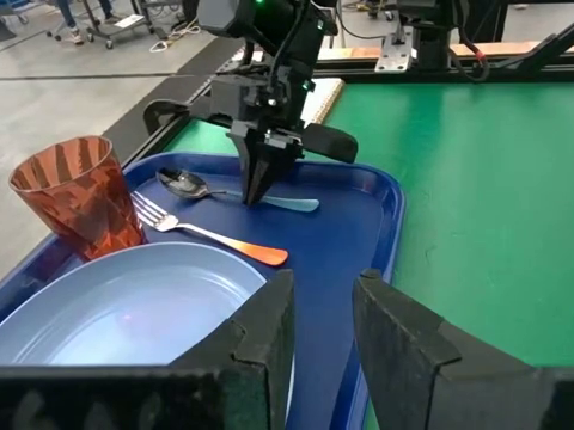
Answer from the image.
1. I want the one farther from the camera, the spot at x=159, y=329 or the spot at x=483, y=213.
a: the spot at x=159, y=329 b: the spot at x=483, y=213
b: the spot at x=483, y=213
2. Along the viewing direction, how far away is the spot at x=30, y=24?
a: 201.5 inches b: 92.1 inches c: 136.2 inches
a: 201.5 inches
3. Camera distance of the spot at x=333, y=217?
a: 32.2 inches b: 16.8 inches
b: 16.8 inches
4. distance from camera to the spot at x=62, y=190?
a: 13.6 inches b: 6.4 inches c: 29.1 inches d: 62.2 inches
a: 13.6 inches
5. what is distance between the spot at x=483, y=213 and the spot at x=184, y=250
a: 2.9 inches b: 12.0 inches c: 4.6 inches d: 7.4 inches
b: 12.0 inches
